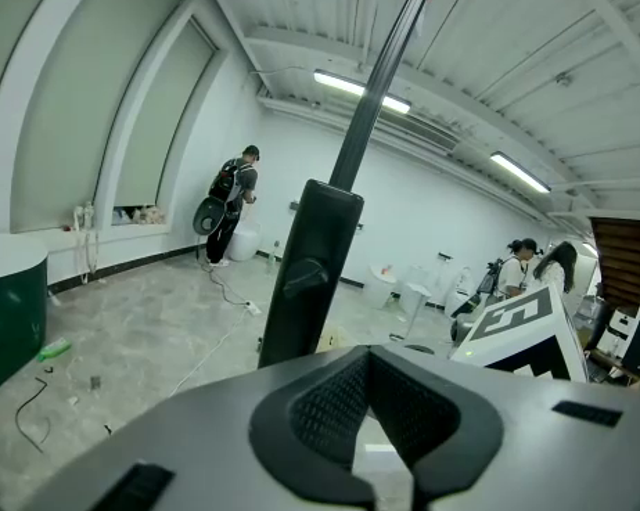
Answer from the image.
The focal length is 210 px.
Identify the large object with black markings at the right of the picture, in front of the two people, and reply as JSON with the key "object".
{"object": "white box with black marker patterns"}
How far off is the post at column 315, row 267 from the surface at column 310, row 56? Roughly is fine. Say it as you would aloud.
eleven feet
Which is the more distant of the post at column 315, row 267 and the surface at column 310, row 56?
the surface at column 310, row 56
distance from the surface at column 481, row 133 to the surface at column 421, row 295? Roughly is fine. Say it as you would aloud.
nine feet
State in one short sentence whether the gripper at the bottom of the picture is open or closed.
The gripper is open, with a gap between its two black fingers.
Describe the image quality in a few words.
Wide-angle distortion, slightly soft, greenish tint
